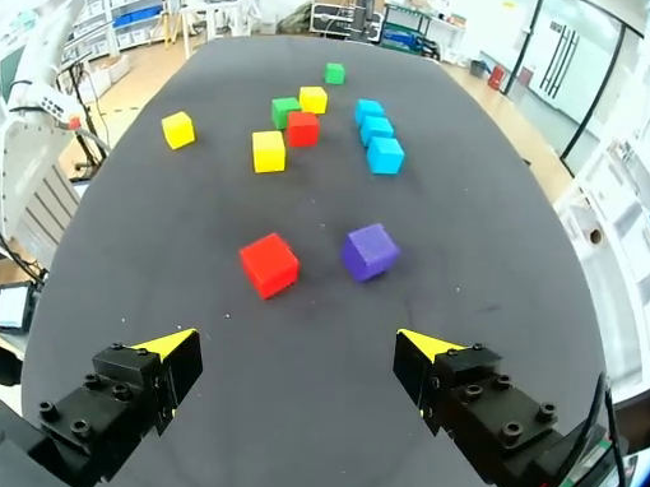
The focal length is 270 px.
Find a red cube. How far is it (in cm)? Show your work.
Position in the image: (269, 261)
Edge pixels: (256, 241), (284, 287)
Span in the image = √((284 − 256)² + (287 − 241)²) = 54 px
Real span ≈ 3.7 cm
Distance = focal length × real span / span in the image = 270 × 3.7 / 54 = 18.5 cm
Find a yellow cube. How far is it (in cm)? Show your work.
Position in the image: (267, 143)
Edge pixels: (252, 152), (284, 152)
Span in the image = 284 − 252 = 32 px
Real span ≈ 3.1 cm
Distance = focal length × real span / span in the image = 270 × 3.1 / 32 = 26.2 cm
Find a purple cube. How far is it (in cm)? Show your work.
Position in the image: (368, 251)
Edge pixels: (344, 263), (392, 239)
Span in the image = √((392 − 344)² + (263 − 239)²) = 54 px
Real span ≈ 4.1 cm
Distance = focal length × real span / span in the image = 270 × 4.1 / 54 = 20.5 cm
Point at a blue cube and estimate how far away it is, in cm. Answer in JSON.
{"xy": [385, 153], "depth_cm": 26.1}
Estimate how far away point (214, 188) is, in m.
0.252
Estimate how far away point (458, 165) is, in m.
0.310
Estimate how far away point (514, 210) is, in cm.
27.2
